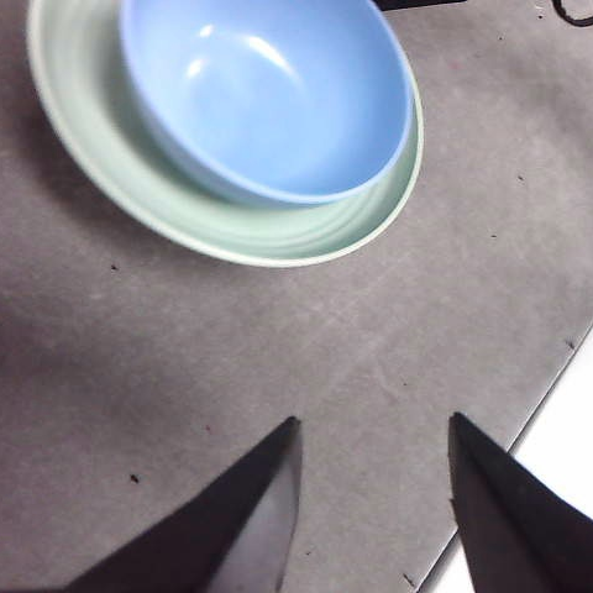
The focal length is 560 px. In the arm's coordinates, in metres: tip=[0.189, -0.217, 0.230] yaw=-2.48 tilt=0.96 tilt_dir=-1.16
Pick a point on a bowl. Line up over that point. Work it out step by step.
Bowl: pixel (276, 99)
Spot straight below the gripper: (249, 560)
Error right in the image ≈ -0.023 m, ignoring height (the point only appears right of the landing spot because of the viewpoint)
Error up in the image ≈ 0.262 m
Image right, in the arm's axes = (cos(yaw), sin(yaw)) = (cos(-2.48), sin(-2.48)) = (-0.789, -0.614)
Image up, in the arm's axes = (-sin(yaw), cos(yaw)) = (0.614, -0.789)
Move = error right * image right + error up * image up = -0.023 * (-0.789, -0.614) + 0.262 * (0.614, -0.789) = (0.179, -0.193) m
Target = tip + move = (0.189, -0.217) + (0.179, -0.193) = (0.368, -0.410) m
Length of the move = sqrt(0.179^2 + (-0.193)^2) = 0.263 m
Already lined up (within 0.02 m)? 0.263 >= 0.02, so no
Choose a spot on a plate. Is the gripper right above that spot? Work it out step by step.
Plate: pixel (73, 33)
Spot straight below the gripper: (249, 560)
Error right in the image ≈ -0.139 m
Error up in the image ≈ 0.254 m
Image right, in the arm's axes = (cos(yaw), sin(yaw)) = (cos(-2.48), sin(-2.48)) = (-0.789, -0.614)
Image up, in the arm's axes = (-sin(yaw), cos(yaw)) = (0.614, -0.789)
Move = error right * image right + error up * image up = -0.139 * (-0.789, -0.614) + 0.254 * (0.614, -0.789) = (0.266, -0.115) m
Target = tip + move = (0.189, -0.217) + (0.266, -0.115) = (0.455, -0.332) m
Length of the move = sqrt(0.266^2 + (-0.115)^2) = 0.290 m
Lined up (within 0.02 m)? 0.290 >= 0.02, so no
